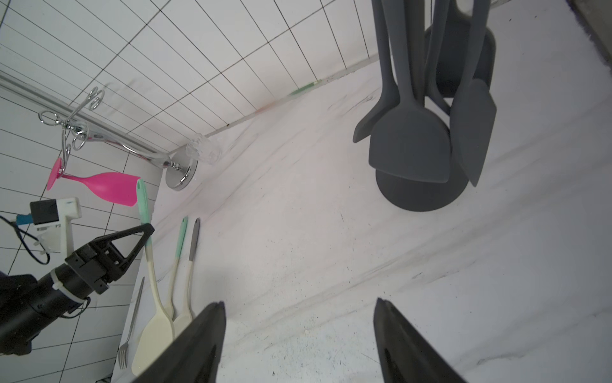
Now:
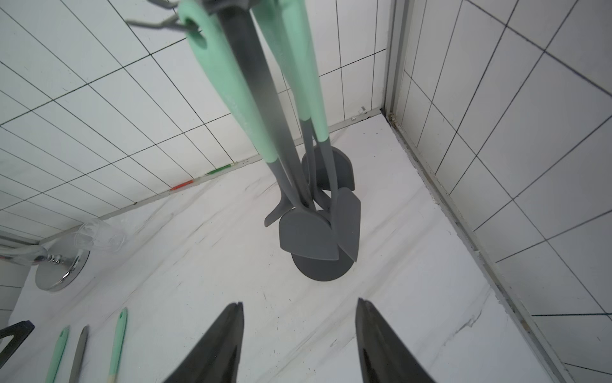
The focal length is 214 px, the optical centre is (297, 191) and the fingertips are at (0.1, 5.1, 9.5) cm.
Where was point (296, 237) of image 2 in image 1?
[393, 148]
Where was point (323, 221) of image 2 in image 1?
[438, 122]
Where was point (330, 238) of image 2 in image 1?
[442, 149]
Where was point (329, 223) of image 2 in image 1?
[447, 127]
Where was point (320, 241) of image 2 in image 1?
[427, 153]
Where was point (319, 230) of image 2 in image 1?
[430, 136]
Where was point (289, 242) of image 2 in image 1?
[381, 156]
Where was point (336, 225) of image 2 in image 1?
[457, 132]
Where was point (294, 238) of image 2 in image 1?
[389, 150]
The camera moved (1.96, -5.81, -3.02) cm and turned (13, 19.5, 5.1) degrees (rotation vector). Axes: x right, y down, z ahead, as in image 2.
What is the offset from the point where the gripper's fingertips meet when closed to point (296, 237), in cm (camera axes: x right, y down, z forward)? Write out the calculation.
Match in image 1: (393, 148)
Lens distortion: small, but non-square pixels can throw off triangulation
Depth ≈ 32.1 cm
Right of the camera ≈ -0.2 cm
Down from the camera ≈ 6.4 cm
From the fingertips = (right, down, depth) − fingertips = (-0.2, 6.4, 32.1) − (0.1, 5.1, 9.5) = (-0.3, 1.3, 22.6) cm
If I closed now, would that point be between the fingertips? no
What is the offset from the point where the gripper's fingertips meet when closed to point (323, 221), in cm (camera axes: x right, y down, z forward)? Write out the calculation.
Match in image 1: (438, 122)
Lens distortion: small, but non-square pixels can throw off triangulation
Depth ≈ 28.8 cm
Right of the camera ≈ 3.4 cm
Down from the camera ≈ 3.7 cm
From the fingertips = (right, down, depth) − fingertips = (3.4, 3.7, 28.8) − (0.1, 5.1, 9.5) = (3.3, -1.4, 19.3) cm
If I closed now, would that point be between the fingertips? no
